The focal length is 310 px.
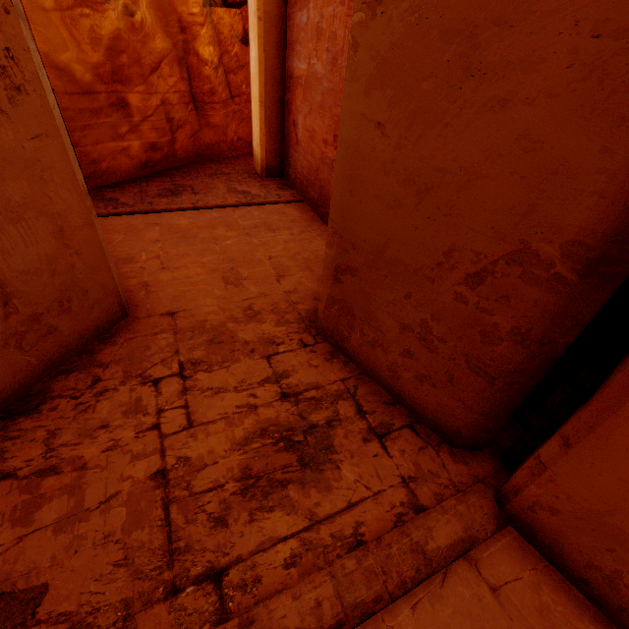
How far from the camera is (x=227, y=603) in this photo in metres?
2.00

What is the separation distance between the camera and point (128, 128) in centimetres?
744

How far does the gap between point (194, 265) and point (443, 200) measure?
4.03m

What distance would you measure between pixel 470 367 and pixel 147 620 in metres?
2.73

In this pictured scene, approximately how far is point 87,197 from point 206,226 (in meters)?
3.08

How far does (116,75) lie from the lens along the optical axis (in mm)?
6785

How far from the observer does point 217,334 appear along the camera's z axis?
388 centimetres

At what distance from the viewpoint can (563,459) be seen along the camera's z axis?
197cm

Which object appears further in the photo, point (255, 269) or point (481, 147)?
point (255, 269)

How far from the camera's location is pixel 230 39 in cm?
895

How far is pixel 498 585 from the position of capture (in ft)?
7.17

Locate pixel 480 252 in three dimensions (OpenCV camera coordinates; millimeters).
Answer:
(1112, -419, 2111)

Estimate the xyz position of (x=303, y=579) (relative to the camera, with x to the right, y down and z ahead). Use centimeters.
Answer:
(-8, 179, 212)

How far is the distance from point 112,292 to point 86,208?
3.18ft

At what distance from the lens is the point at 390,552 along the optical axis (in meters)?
2.25

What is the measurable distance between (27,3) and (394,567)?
975 cm

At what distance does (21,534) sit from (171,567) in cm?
109

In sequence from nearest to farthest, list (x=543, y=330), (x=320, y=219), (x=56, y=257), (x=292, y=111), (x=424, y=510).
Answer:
(x=543, y=330), (x=424, y=510), (x=56, y=257), (x=320, y=219), (x=292, y=111)

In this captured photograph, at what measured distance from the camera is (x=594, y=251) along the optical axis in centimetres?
167

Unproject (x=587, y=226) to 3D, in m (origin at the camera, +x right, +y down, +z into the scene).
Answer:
(1.43, -0.46, 1.64)

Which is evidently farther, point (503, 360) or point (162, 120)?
point (162, 120)

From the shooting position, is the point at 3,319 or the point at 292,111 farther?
the point at 292,111

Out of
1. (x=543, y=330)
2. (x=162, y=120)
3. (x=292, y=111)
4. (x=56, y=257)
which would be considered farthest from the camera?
(x=162, y=120)
